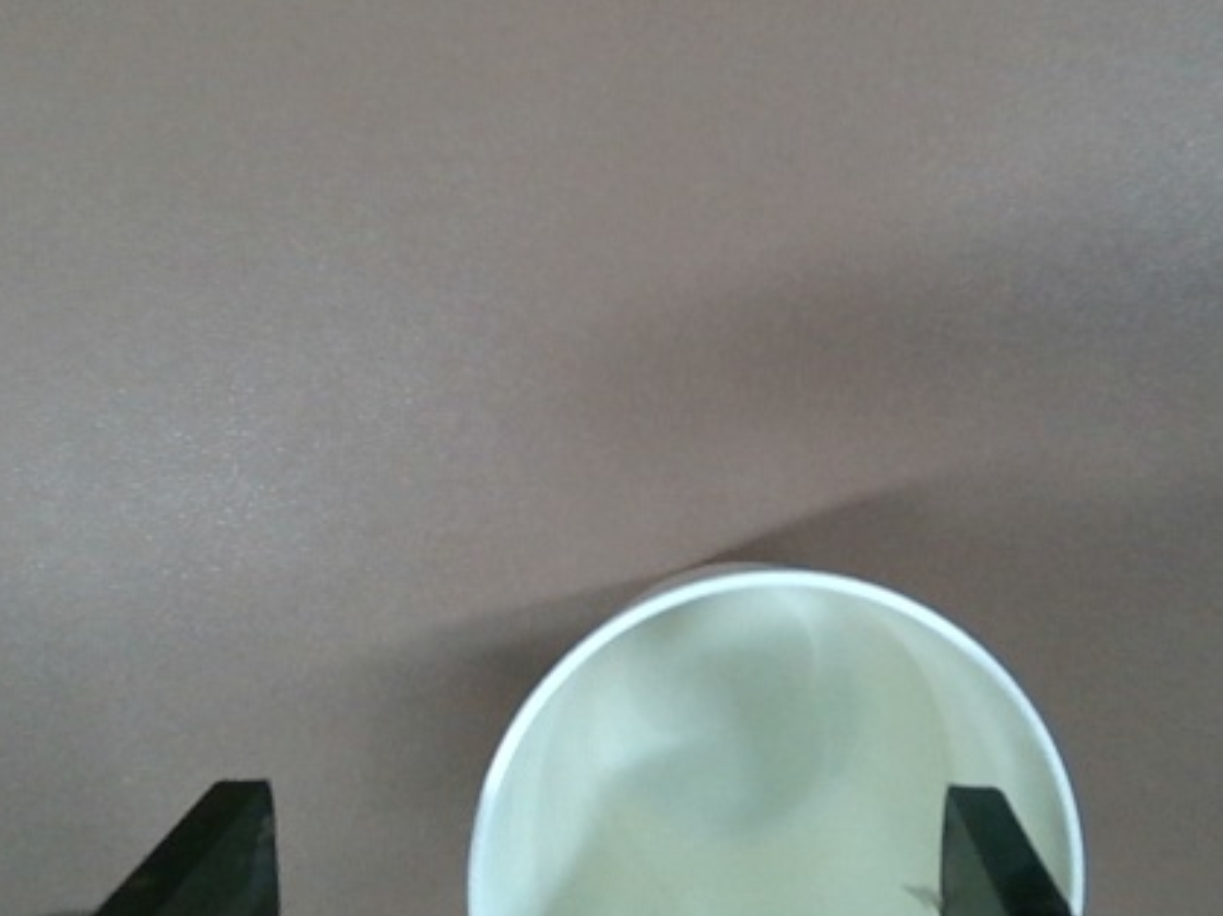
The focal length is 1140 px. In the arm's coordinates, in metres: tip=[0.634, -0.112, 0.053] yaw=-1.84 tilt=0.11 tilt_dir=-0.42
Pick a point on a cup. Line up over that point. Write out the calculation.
Cup: at (706, 858)
Spot straight below the gripper: (621, 752)
Offset right in the picture ≈ 0.015 m
Offset up in the picture ≈ -0.019 m
Picture right, in the arm's axes = (cos(yaw), sin(yaw)) = (cos(-1.84), sin(-1.84)) = (-0.266, -0.964)
Picture up, in the arm's axes = (-sin(yaw), cos(yaw)) = (0.964, -0.266)
Move = offset right * picture right + offset up * picture up = 0.015 * (-0.266, -0.964) + (-0.019) * (0.964, -0.266) = (-0.022, -0.009) m
Target = tip + move = (0.634, -0.112) + (-0.022, -0.009) = (0.612, -0.121) m
Length of the move = sqrt((-0.022)^2 + (-0.009)^2) = 0.024 m
Lined up to begin with (within 0.02 m)? 0.024 >= 0.02, so no
